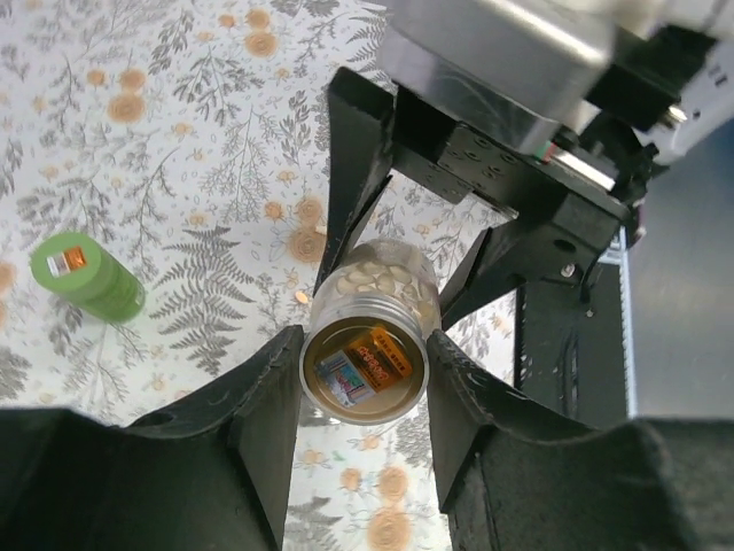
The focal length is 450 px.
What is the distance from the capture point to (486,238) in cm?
21.4

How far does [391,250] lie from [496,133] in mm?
103

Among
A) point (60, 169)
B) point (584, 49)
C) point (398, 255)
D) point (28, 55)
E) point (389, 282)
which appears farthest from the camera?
point (28, 55)

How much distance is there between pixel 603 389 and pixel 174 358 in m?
0.442

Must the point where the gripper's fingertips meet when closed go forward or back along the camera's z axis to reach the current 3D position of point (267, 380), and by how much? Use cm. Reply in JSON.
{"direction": "back", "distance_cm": 5.3}

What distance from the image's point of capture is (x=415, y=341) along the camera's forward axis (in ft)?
0.435

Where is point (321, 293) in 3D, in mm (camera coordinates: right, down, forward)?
(-18, 5, 171)

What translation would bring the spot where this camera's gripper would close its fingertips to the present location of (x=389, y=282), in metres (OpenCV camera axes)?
(0.009, -0.018, 0.014)

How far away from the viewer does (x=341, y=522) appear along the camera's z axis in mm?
403

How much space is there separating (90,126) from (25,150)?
0.068 meters

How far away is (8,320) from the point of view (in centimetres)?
41.8

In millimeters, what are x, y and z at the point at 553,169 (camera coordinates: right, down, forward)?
(57, -34, 138)

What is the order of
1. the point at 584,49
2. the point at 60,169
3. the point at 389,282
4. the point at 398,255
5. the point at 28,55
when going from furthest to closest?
the point at 28,55
the point at 60,169
the point at 398,255
the point at 389,282
the point at 584,49

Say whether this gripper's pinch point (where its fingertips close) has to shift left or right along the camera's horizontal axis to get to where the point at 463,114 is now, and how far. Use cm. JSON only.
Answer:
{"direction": "right", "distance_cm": 2.2}

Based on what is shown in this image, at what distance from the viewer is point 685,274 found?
53.5 centimetres

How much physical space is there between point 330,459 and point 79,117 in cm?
46.0

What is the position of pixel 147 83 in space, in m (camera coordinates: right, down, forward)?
(-0.261, -0.231, 0.521)

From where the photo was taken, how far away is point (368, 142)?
15.2cm

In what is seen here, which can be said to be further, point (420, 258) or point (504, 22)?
point (420, 258)

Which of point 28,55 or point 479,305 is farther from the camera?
point 28,55

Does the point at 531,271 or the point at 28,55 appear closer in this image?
the point at 531,271

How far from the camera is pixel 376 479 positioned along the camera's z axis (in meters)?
0.419

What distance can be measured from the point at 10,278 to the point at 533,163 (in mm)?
496

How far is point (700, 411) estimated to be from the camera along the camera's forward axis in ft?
1.580

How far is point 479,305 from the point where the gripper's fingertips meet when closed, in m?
0.067

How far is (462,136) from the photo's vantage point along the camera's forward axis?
14.5 cm

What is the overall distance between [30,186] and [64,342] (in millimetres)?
175
